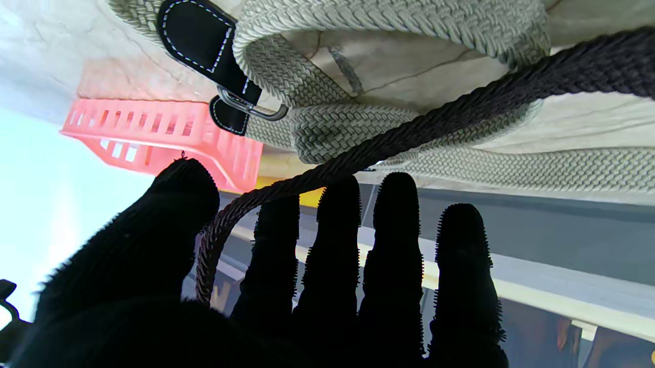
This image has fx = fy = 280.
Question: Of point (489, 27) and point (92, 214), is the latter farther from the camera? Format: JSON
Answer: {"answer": true}

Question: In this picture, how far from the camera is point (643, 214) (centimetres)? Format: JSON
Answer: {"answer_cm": 29.6}

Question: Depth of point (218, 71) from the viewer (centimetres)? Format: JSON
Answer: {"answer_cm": 15.8}

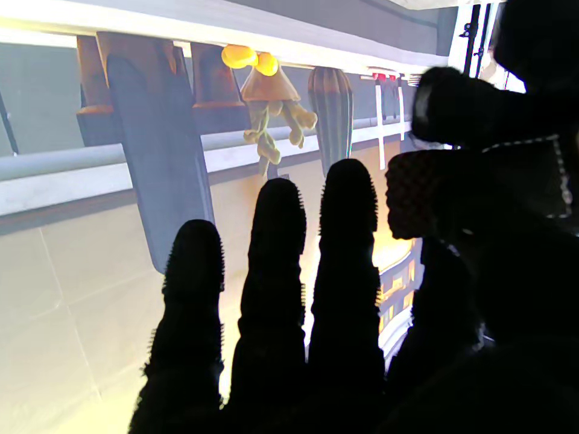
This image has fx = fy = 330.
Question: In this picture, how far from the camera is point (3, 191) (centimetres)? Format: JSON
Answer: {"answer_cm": 28.5}

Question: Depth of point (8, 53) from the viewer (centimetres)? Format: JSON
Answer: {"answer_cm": 27.6}

